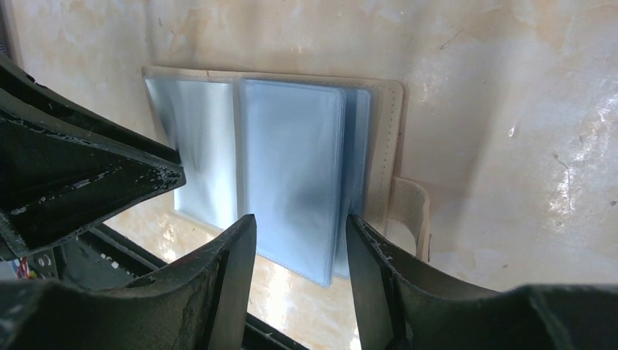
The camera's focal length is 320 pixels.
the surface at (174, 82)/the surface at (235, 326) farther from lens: surface at (174, 82)
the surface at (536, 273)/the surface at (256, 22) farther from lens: surface at (256, 22)
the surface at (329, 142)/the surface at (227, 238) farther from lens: surface at (329, 142)
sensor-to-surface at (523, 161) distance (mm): 117
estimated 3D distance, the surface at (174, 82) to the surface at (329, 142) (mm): 105
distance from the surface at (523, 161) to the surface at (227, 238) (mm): 112
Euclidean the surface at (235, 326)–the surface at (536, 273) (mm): 118
